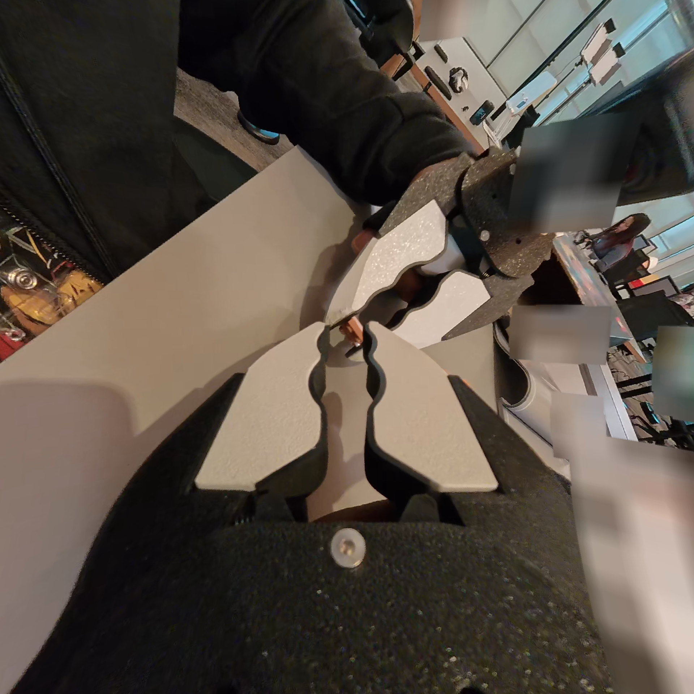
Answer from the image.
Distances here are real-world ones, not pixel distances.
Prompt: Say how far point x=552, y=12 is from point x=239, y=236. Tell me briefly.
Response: My estimate is 7592 mm.

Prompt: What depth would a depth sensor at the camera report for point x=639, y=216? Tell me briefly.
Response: The depth is 2885 mm.

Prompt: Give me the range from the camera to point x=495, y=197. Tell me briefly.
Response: Its depth is about 166 mm.

